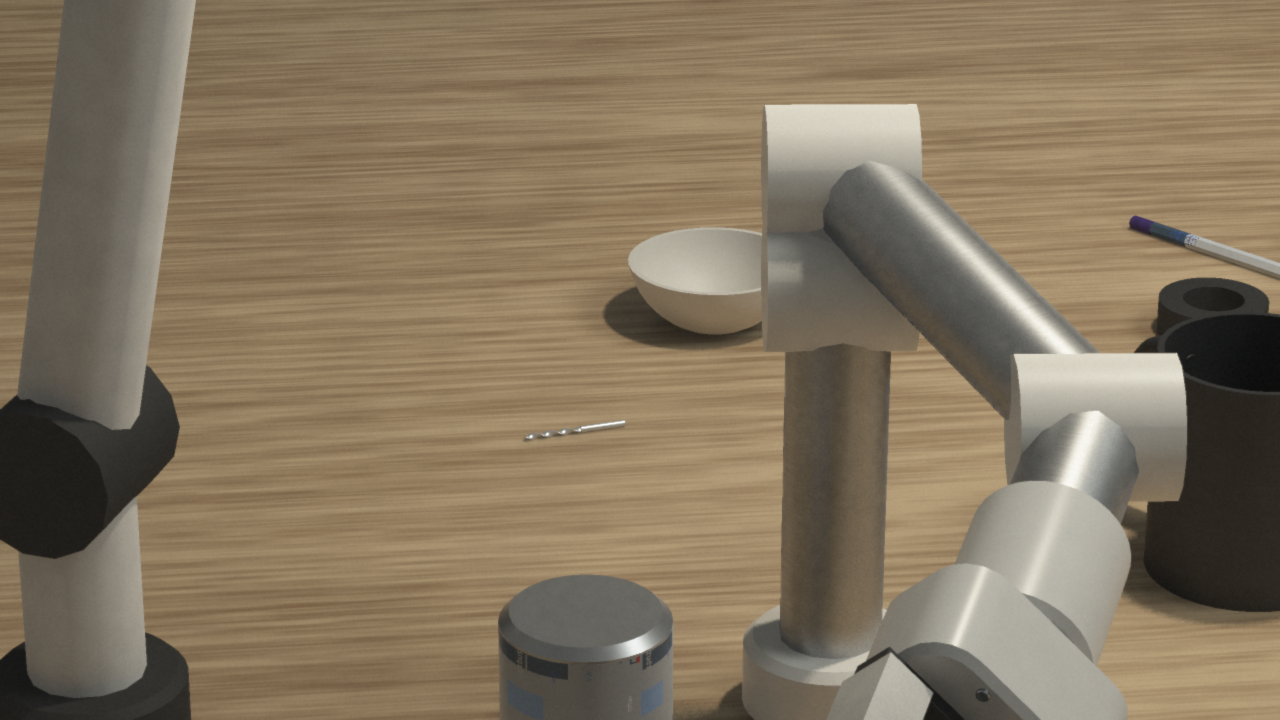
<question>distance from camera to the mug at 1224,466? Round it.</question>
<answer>5 feet</answer>
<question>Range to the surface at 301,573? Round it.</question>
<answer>6 feet</answer>
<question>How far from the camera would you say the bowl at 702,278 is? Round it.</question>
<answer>6 feet</answer>
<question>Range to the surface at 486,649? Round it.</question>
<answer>5 feet</answer>
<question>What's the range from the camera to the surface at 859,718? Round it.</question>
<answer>4 feet</answer>
